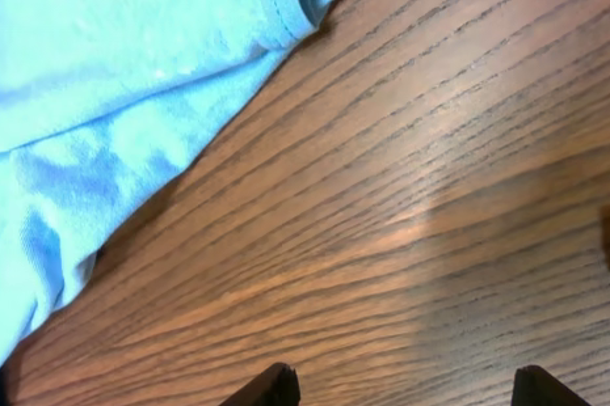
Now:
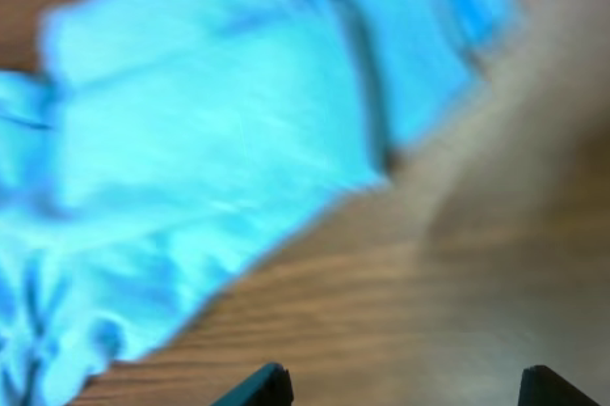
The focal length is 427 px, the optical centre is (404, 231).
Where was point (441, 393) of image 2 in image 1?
[385, 385]
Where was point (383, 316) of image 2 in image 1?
[322, 323]
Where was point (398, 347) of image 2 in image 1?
[340, 349]
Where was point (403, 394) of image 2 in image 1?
[353, 392]
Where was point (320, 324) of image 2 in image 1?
[270, 340]
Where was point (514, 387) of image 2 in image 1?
[445, 367]
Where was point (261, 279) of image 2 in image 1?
[213, 308]
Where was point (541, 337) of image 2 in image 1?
[457, 318]
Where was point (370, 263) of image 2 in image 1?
[303, 278]
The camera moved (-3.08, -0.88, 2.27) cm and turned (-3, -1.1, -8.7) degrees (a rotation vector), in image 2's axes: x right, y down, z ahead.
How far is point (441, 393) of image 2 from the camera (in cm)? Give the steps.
In image 1: (385, 385)
Lens distortion: small
Without the rotation = (385, 385) rotated by (3, 1.1, 8.7) degrees = (372, 356)
Disparity in x = 372 - 441 = -69 px
Pixels from centre = 372 - 404 = -32 px
Depth = (focal length · move right - pixels from centre · move ahead) / disparity = (427 · (-3.08) - (-32) · 2.27) / (-69) = (-1315.16 - (-72.64)) / (-69) = -1242.52 / (-69) = 18.0 cm
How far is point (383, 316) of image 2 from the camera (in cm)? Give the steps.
In image 1: (322, 323)
Lens distortion: small
Without the rotation = (322, 323) rotated by (3, 1.1, 8.7) degrees = (320, 287)
Disparity in x = 320 - 383 = -63 px
Pixels from centre = 320 - 404 = -84 px
Depth = (focal length · move right - pixels from centre · move ahead) / disparity = (427 · (-3.08) - (-84) · 2.27) / (-63) = (-1315.16 - (-190.68)) / (-63) = -1124.48 / (-63) = 17.8 cm
